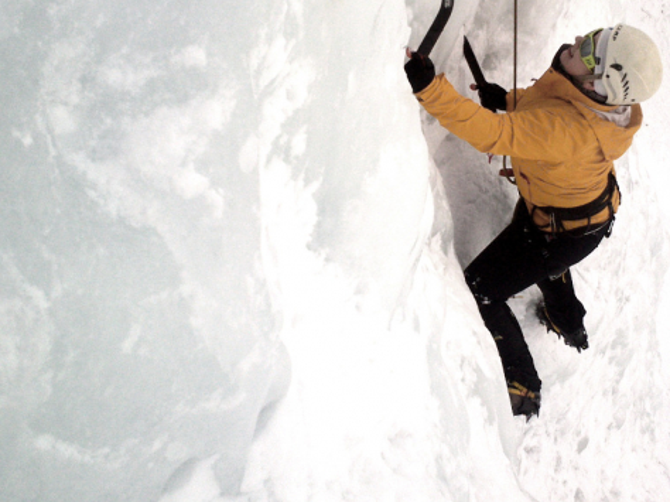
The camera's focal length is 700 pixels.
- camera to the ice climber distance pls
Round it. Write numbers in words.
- Two hundred forty-one centimetres
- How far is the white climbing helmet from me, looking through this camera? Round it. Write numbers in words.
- Two hundred nine centimetres
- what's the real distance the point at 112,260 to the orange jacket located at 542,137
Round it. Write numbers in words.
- One hundred forty-two centimetres
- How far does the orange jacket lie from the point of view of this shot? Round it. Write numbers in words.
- Two hundred eighteen centimetres
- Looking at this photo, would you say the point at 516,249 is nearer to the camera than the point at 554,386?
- Yes
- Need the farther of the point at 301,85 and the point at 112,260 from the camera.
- The point at 301,85
